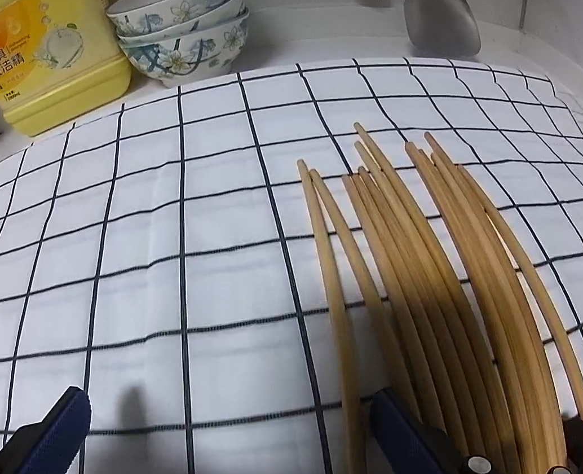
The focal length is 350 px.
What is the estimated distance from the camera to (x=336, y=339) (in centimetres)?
12.8

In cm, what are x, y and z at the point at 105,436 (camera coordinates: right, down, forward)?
(-6.9, 7.5, 10.1)

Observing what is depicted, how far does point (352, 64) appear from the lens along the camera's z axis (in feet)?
0.837

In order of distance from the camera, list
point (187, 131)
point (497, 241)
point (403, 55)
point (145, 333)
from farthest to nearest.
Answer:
point (403, 55)
point (187, 131)
point (497, 241)
point (145, 333)

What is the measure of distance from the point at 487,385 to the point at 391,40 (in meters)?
0.384

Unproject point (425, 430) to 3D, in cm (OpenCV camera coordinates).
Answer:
(4.0, 5.0, 8.0)

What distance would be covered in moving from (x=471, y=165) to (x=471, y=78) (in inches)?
4.93

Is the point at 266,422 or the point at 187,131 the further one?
the point at 187,131

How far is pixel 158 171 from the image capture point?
200 mm

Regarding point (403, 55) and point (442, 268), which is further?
point (403, 55)

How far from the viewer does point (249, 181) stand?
0.188m

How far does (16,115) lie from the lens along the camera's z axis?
24.0 centimetres

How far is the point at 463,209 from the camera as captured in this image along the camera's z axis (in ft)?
0.553

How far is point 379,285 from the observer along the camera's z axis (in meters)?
0.144

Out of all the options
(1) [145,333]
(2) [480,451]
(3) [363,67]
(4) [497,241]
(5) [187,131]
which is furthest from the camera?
(3) [363,67]

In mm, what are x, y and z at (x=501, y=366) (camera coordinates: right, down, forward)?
(89, 47, 116)

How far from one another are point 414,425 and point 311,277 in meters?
0.078

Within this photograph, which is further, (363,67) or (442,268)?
(363,67)

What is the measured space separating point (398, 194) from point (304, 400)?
0.373 feet

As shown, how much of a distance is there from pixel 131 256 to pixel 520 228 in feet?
0.690

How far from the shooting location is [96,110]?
280 millimetres

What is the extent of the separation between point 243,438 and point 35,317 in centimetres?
12.2

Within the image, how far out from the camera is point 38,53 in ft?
0.691
